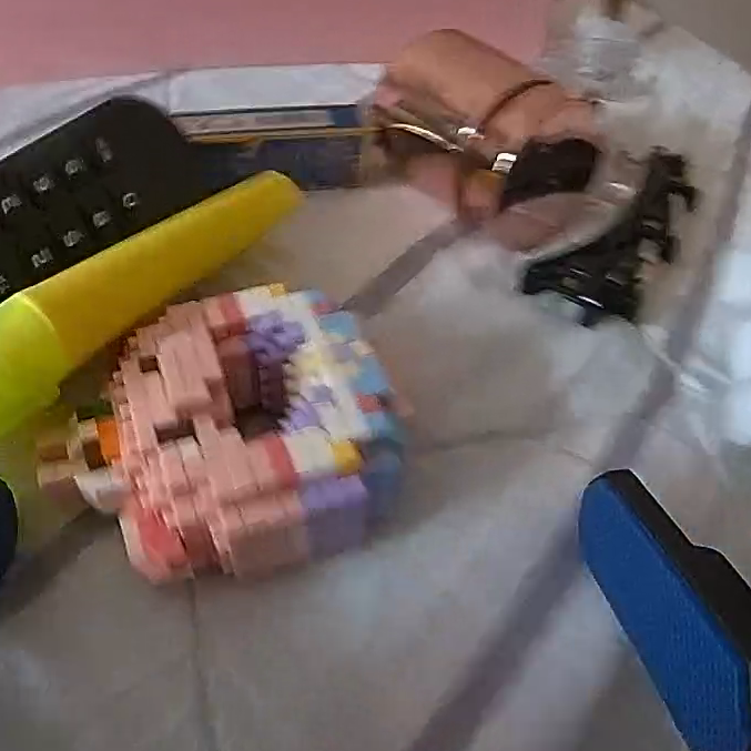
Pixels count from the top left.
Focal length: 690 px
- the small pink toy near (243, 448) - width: 0.051 m
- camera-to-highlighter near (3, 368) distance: 0.104 m
